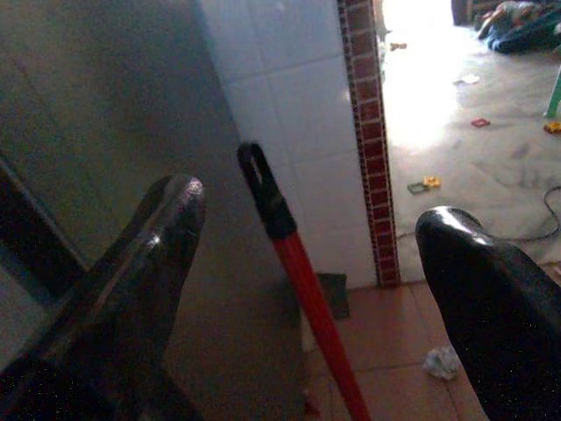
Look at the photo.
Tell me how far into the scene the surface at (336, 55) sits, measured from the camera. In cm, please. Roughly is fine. approximately 76 centimeters
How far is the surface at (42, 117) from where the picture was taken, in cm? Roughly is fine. approximately 24 centimeters
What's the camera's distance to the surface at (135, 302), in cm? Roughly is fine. approximately 6 centimeters
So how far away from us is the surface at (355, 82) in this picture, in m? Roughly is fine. approximately 0.78 meters
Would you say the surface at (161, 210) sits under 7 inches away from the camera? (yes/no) yes
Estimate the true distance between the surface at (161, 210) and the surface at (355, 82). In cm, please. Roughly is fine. approximately 78 centimeters
